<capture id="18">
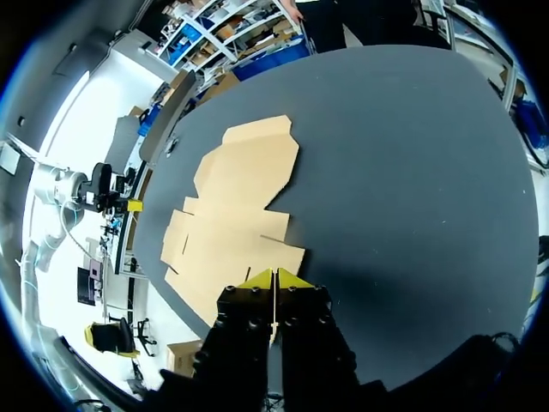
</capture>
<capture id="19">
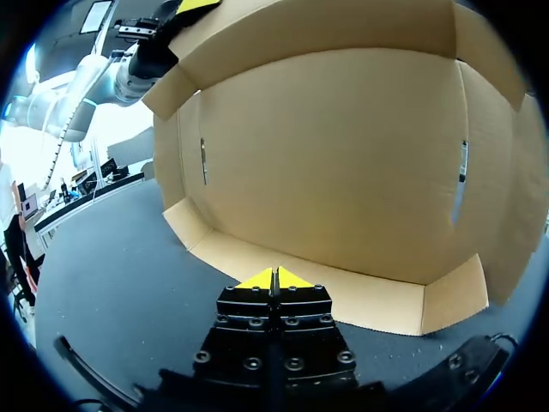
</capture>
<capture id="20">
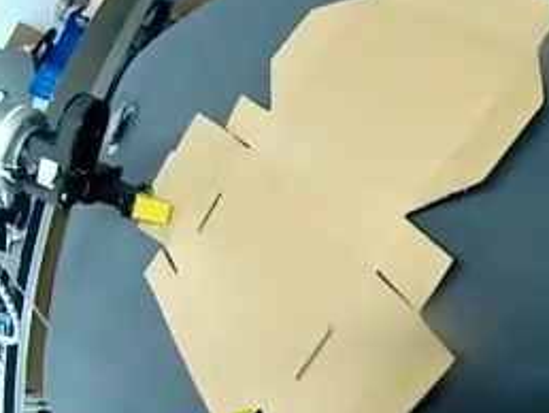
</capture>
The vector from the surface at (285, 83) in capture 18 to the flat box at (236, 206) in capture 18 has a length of 315 mm.
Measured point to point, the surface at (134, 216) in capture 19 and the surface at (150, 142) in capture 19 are 2945 mm apart.
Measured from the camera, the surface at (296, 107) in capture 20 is 391 mm away.
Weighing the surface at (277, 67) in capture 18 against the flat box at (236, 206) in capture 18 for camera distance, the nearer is the flat box at (236, 206) in capture 18.
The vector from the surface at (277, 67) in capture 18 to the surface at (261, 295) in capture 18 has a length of 565 mm.
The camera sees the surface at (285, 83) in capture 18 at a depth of 362 mm.
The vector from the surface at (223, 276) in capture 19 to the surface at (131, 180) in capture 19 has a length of 1267 mm.
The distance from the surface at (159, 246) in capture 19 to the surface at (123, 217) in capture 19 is 165 mm.
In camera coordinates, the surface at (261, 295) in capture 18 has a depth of 78 mm.
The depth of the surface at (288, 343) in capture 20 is 303 mm.
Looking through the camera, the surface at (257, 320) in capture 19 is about 70 mm away.
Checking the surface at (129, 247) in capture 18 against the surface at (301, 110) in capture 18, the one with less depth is the surface at (301, 110) in capture 18.
